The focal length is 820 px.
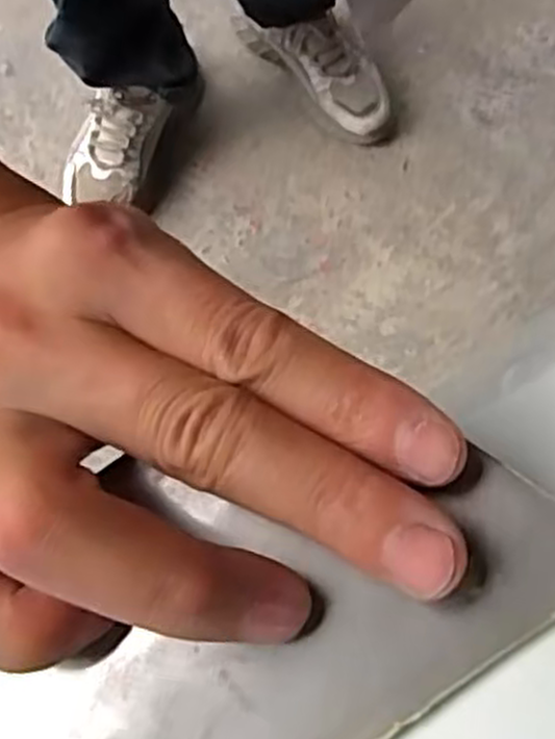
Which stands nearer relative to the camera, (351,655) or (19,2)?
(351,655)

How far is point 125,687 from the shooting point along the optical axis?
6.49 inches

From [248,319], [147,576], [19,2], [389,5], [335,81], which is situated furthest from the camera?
[19,2]

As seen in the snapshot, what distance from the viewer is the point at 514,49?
3.300ft

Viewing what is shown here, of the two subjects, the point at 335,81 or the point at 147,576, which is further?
the point at 335,81

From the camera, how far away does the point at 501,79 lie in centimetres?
99.8

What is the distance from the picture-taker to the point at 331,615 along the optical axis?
0.158 m

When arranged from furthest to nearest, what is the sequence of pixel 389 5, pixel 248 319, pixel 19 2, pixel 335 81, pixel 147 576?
pixel 19 2, pixel 335 81, pixel 389 5, pixel 248 319, pixel 147 576

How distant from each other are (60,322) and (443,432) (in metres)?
0.077

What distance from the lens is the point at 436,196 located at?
97.9cm

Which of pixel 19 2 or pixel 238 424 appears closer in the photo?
pixel 238 424

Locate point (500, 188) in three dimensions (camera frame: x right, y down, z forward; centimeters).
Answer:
(27.2, -22.0, 96.9)

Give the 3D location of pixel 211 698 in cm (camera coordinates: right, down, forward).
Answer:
(-1.2, 6.0, 16.0)

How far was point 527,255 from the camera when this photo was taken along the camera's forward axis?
0.948 m

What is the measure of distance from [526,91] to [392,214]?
242 millimetres

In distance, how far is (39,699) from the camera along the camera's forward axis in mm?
168

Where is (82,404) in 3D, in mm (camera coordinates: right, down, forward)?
(-37, 6, 162)

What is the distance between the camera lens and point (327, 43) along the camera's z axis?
0.941m

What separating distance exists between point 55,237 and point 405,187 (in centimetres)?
86.3

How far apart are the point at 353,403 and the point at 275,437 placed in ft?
0.052

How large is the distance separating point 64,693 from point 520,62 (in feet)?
3.325

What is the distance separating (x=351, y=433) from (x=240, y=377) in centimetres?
2.4

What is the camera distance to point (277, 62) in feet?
3.331
